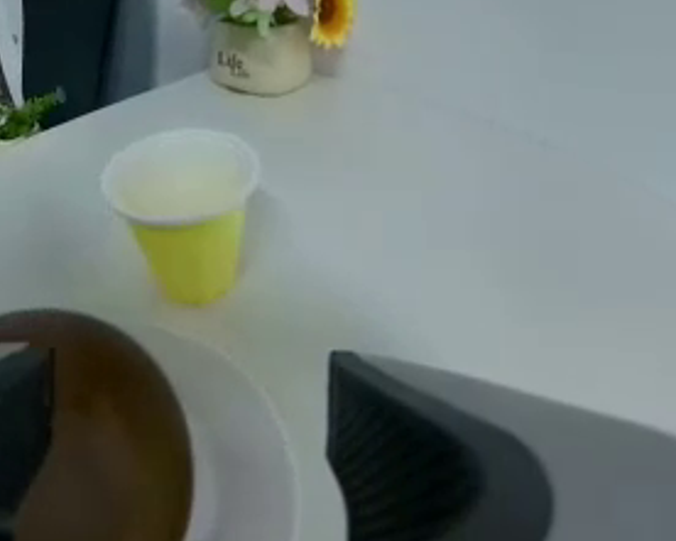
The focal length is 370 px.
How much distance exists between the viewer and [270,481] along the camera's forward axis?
0.143 m

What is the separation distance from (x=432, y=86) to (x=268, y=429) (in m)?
0.380

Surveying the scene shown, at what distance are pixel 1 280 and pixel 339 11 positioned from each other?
1.371 ft

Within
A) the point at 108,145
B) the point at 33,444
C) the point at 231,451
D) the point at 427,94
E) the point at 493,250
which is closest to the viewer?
the point at 33,444

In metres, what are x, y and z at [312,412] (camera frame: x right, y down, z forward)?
(-0.009, 0.063, 0.172)

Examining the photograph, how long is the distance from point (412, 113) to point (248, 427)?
34.1 centimetres

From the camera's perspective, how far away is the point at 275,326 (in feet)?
0.648

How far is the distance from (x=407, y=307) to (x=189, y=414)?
126 millimetres

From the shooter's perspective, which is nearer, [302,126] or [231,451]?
[231,451]

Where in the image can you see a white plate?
(248,525)

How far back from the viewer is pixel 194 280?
176 millimetres

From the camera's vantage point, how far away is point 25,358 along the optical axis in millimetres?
67

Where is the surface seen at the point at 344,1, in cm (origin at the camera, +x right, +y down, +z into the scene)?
(2.8, -28.9, 35.3)

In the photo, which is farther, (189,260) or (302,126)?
(302,126)

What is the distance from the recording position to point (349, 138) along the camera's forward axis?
33.7 centimetres

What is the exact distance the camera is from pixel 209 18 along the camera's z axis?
349mm

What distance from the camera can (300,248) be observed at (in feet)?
0.778

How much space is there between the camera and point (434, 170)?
314 mm
